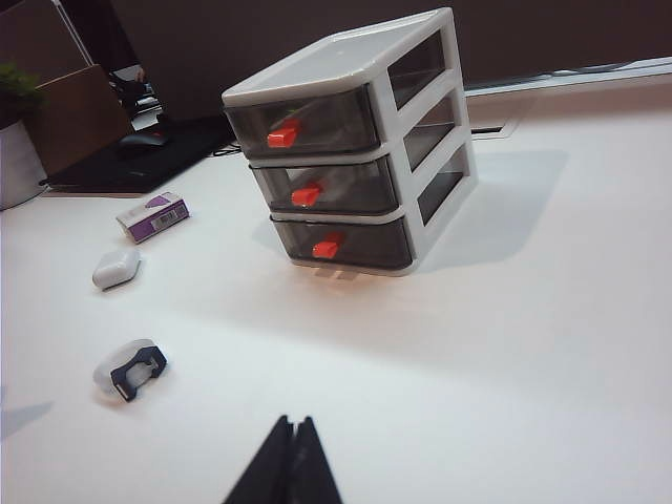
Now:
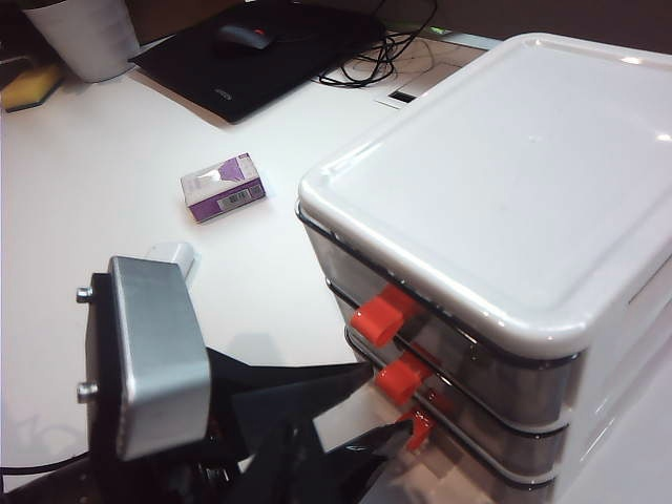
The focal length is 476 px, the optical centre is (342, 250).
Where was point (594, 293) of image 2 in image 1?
[368, 62]
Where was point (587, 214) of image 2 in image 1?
[364, 54]
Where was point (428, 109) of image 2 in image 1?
[286, 62]
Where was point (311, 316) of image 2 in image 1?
[244, 254]
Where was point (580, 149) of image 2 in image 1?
[360, 46]
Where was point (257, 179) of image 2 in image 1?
[181, 200]
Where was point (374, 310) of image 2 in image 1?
[278, 133]
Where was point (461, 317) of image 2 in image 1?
[317, 94]
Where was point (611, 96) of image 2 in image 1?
[373, 33]
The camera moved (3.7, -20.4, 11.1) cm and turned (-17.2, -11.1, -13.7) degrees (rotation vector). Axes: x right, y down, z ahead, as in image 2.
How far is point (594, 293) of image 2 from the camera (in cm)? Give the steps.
Same point in image 1: (368, 62)
Lens distortion: small
With the camera's turn undone = (368, 62) rotated by (17.2, 11.1, 13.7) degrees = (552, -117)
Disparity in y = -117 - 293 = -410 px
Pixels from centre = -117 - 250 = -367 px
Depth = (focal length * move down - pixels from centre * move ahead) / disparity = (476 * (-20.4) - (-367) * 11.1) / (-410) = (-9710.4 - (-4073.7)) / (-410) = -5636.7 / (-410) = 13.7 cm
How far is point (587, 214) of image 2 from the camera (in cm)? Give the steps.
Same point in image 1: (364, 54)
Lens distortion: small
With the camera's turn undone = (364, 54) rotated by (17.2, 11.1, 13.7) degrees = (551, -129)
Disparity in y = -129 - 214 = -343 px
Pixels from centre = -129 - 250 = -379 px
Depth = (focal length * move down - pixels from centre * move ahead) / disparity = (476 * (-20.4) - (-379) * 11.1) / (-343) = (-9710.4 - (-4206.9)) / (-343) = -5503.5 / (-343) = 16.0 cm
